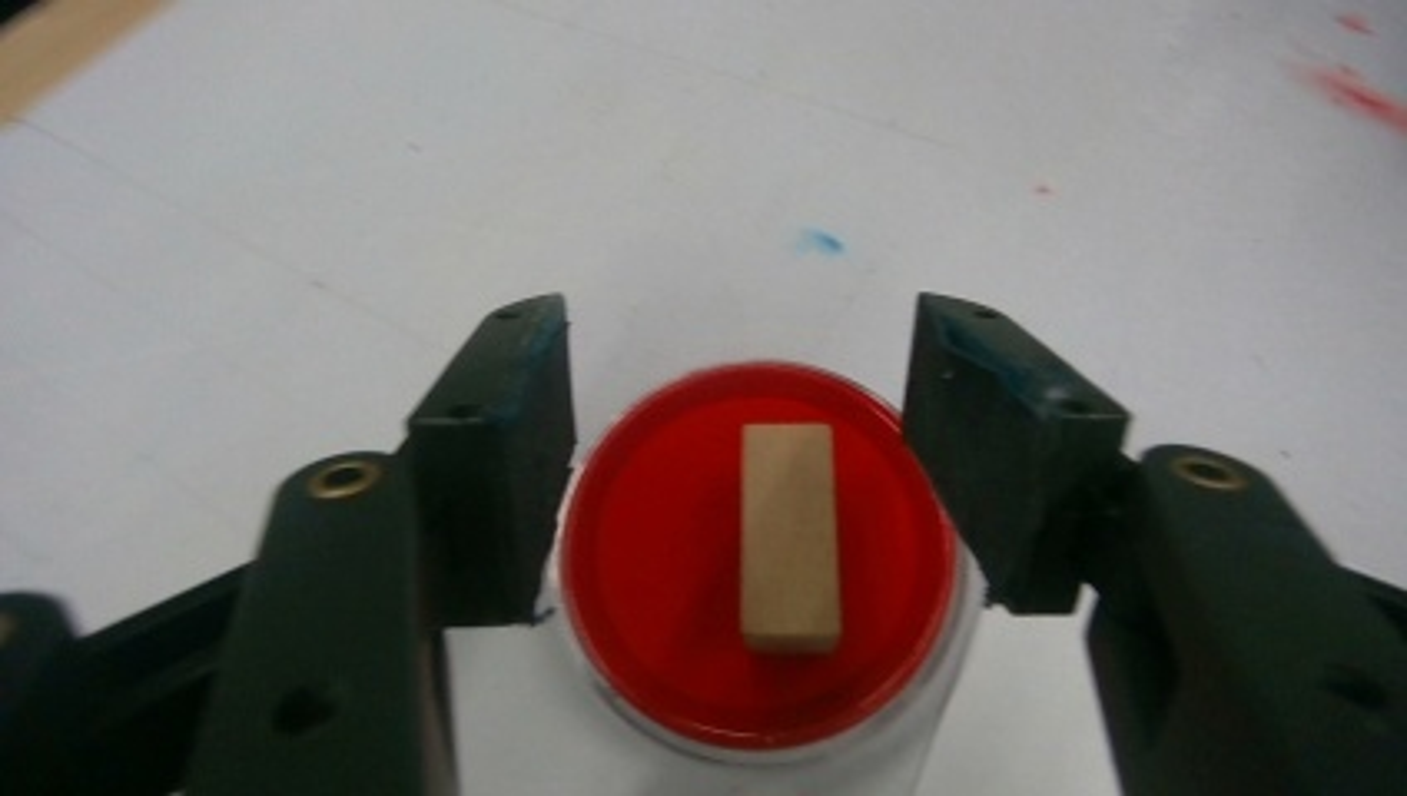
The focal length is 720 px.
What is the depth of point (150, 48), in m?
0.259
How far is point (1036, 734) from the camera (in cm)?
13.0
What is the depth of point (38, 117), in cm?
24.7
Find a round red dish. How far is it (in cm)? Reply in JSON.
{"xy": [638, 565], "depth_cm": 13.9}
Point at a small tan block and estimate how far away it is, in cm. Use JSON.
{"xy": [788, 535], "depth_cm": 11.4}
